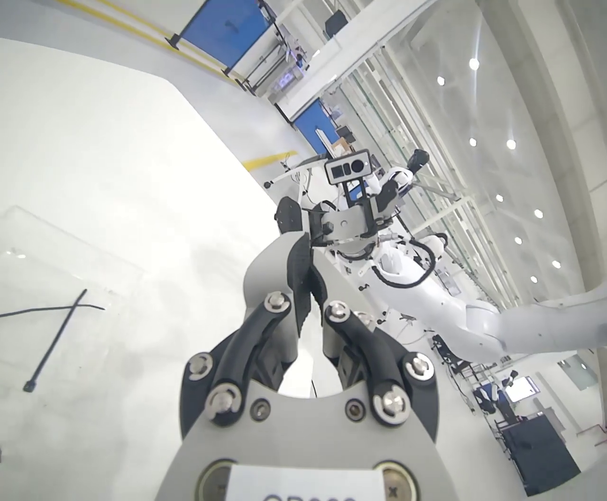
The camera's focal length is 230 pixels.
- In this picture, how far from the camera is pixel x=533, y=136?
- 3393 mm
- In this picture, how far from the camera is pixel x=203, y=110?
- 2241 mm
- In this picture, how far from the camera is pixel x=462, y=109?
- 4243 mm
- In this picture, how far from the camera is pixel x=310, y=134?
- 5385 mm
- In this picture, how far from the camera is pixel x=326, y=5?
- 4020 mm
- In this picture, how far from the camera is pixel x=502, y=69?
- 3110 mm
